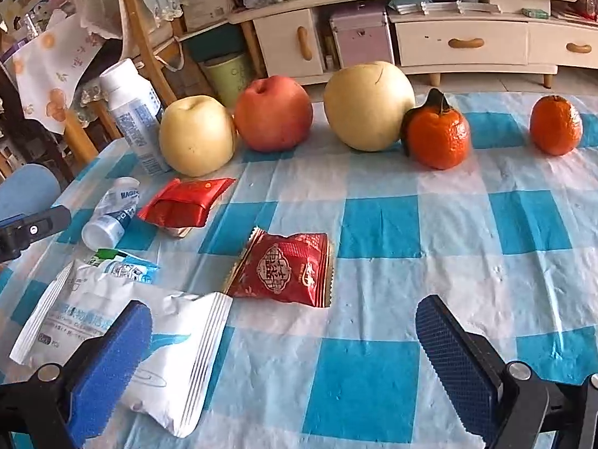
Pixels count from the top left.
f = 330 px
To help a person at the camera spot the apple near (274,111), should I tell them it's left or right of the white bottle near (133,101)?
Right.

Reading the picture like a line of English text, which of the red snack wrapper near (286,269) or the white bottle near (133,101) would you reach first?
The white bottle.

If the photo is revealed on screen with a downward wipe, which of the apple or the red snack wrapper shows up first?
The apple.

After exchanging the positions of the red snack wrapper and the apple, would the camera see the apple as the nearer of the two?
Yes.

